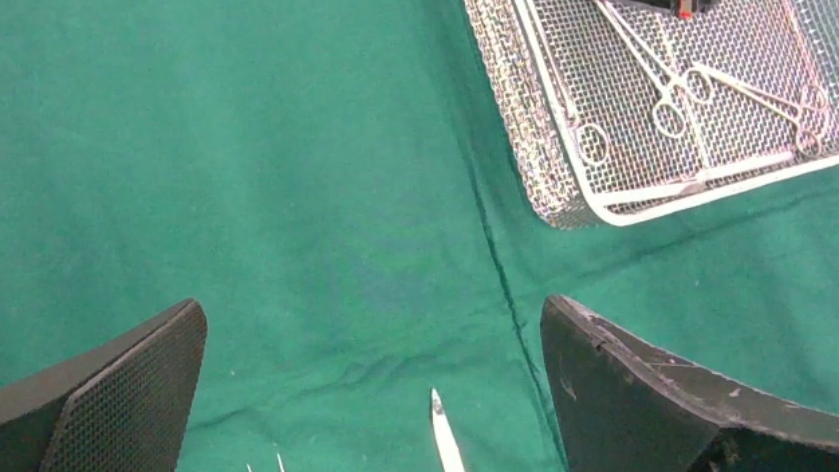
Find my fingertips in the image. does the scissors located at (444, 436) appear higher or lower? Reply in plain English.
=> The scissors located at (444, 436) is lower in the image.
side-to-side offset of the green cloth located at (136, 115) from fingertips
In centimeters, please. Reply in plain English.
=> The lateral shift required before the jaws line up with the green cloth located at (136, 115) is 14.0 cm left.
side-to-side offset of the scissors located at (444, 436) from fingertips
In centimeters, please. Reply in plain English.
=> The lateral shift required before the jaws line up with the scissors located at (444, 436) is 4.4 cm right.
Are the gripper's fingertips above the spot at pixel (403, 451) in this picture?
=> Yes.
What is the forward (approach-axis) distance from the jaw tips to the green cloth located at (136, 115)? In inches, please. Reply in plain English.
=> The forward distance from the fingertips along the tool axis to the green cloth located at (136, 115) is 7.6 in.
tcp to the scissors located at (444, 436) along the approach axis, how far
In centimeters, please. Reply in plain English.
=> Along where the gripper points, the separation between its tips and the scissors located at (444, 436) is 5.5 cm.
